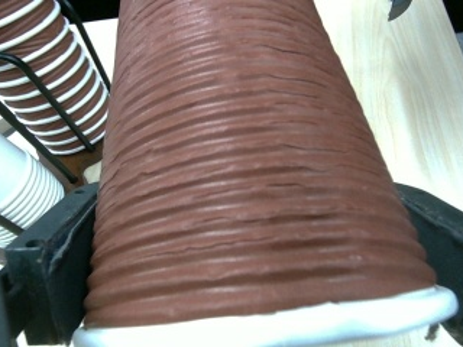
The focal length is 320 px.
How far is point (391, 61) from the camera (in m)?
0.320
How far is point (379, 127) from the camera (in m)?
0.273
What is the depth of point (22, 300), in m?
0.062
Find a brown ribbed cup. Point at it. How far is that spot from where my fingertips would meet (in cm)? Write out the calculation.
Where the fingertips would meet: at (245, 194), depth: about 11.4 cm
Brown ribbed cup: at (253, 224), depth: about 5.0 cm
Forward = object depth - fingertip depth = 5.0 - 11.4 = -6.4 cm
Right of the fingertips: about -0.4 cm
Down from the fingertips: about 0.1 cm
Total distance = sqrt(forward^2 + right^2 + down^2) = sqrt((-6.4)^2 + (-0.4)^2 + 0.1^2) = 6.4 cm
